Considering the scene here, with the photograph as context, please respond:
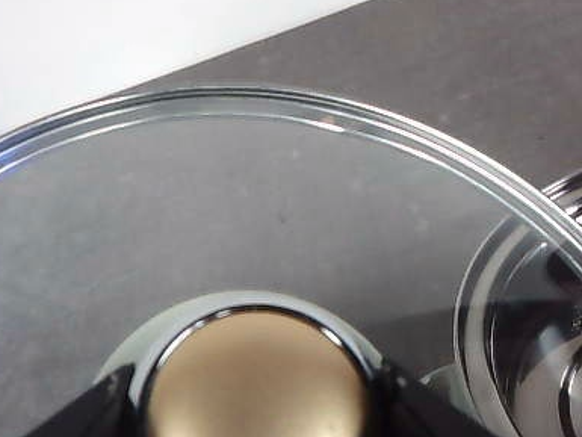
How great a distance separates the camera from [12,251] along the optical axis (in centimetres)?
72.6

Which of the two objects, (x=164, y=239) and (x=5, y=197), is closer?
(x=164, y=239)

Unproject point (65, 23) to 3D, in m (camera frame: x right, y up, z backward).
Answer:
(-0.253, 0.219, -0.771)

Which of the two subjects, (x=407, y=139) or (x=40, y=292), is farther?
(x=40, y=292)

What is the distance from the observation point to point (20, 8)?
0.75 m

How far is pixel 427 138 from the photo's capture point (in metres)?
0.19

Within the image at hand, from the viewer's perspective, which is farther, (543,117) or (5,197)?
(5,197)

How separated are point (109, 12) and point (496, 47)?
41.9 cm

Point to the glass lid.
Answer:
(216, 200)

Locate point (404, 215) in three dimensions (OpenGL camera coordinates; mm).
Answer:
(99, 2, -606)

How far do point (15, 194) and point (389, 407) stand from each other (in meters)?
0.76

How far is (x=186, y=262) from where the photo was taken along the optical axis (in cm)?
64.4

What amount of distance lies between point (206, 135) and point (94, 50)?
0.18 meters

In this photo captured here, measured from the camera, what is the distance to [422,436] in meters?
0.10

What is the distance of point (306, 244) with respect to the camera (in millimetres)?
618

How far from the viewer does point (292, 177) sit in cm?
67.7

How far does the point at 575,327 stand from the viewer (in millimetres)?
403

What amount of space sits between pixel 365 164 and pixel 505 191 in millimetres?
471
